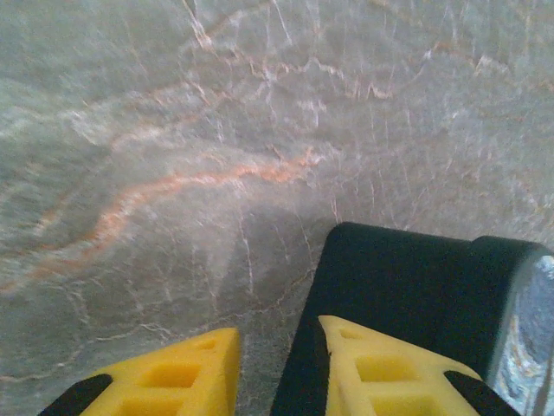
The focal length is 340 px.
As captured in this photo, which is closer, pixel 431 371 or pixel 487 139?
pixel 431 371

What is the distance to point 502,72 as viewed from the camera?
0.704 feet

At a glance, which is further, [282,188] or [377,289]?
[282,188]

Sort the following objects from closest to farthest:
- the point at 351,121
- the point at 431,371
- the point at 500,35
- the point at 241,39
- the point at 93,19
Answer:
the point at 431,371
the point at 93,19
the point at 241,39
the point at 351,121
the point at 500,35

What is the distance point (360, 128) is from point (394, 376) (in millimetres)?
111

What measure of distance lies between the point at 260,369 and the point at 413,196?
11.4 centimetres

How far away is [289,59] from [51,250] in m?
0.105

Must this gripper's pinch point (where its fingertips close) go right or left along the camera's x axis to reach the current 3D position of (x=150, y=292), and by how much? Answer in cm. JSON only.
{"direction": "left", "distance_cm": 4.2}

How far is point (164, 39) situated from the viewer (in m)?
0.108

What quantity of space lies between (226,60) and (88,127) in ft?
0.168

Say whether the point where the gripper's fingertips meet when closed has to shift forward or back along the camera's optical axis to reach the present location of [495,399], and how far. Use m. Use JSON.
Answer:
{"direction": "back", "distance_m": 0.038}

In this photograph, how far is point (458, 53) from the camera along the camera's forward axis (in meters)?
0.189

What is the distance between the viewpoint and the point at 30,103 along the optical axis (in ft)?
0.299

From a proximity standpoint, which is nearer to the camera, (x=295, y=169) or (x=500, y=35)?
(x=295, y=169)

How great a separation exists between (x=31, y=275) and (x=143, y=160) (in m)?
0.045

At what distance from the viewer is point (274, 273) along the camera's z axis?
0.137m

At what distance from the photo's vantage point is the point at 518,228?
24.1cm

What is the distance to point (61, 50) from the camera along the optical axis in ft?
0.307

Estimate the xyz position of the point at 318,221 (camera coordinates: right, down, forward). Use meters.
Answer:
(0.019, 0.005, 0.146)

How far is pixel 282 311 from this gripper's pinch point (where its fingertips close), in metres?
0.047

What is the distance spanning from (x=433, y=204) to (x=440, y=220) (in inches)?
0.47

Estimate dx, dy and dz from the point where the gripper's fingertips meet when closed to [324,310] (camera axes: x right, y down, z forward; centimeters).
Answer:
(1.9, 0.4, 3.7)

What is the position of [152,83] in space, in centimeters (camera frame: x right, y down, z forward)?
(-3.8, -3.9, 10.7)

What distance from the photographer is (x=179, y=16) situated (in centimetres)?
10.9

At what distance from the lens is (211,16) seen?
0.115m

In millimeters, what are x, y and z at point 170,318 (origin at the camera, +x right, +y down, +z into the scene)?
(-35, 37, 116)

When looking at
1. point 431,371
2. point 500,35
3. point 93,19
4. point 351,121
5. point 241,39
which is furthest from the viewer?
point 500,35
